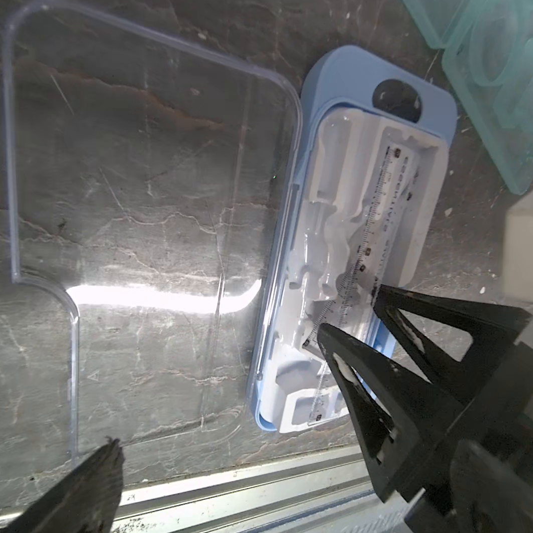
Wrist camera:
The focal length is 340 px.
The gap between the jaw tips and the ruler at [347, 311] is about 4.4 in.
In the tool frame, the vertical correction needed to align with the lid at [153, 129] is 3.0 in up.
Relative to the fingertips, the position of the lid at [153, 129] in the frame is higher.
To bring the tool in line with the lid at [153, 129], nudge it left.
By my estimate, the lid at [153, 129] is 5.1 in from the camera.
